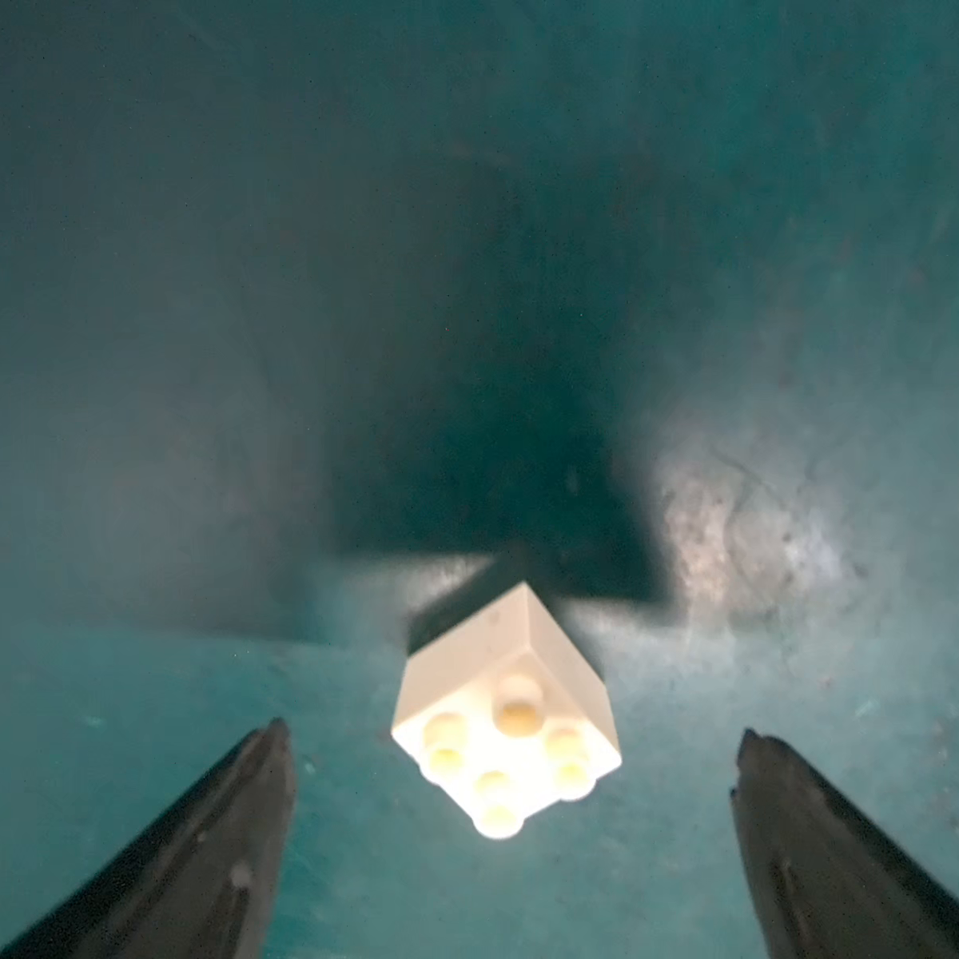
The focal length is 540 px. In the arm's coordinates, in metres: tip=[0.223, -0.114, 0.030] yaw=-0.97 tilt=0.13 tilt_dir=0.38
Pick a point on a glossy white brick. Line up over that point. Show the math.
Glossy white brick: at (503, 705)
Going straight down, the gripper lands at: (516, 755)
Error right in the picture ~ -0.002 m
Error up in the picture ~ 0.011 m
Picture right, in the arm's axes = (cos(yaw), sin(yaw)) = (cos(-0.97), sin(-0.97)) = (0.565, -0.825)
Picture up, in the arm's axes = (-sin(yaw), cos(yaw)) = (0.825, 0.565)
Move = error right * picture right + error up * picture up = -0.002 * (0.565, -0.825) + 0.011 * (0.825, 0.565) = (0.008, 0.008) m
Target = tip + move = (0.223, -0.114) + (0.008, 0.008) = (0.231, -0.106) m
Length of the move = sqrt(0.008**2 + 0.008**2) = 0.011 m
Already lined up (within 0.02 m)? 0.011 < 0.02, so yes
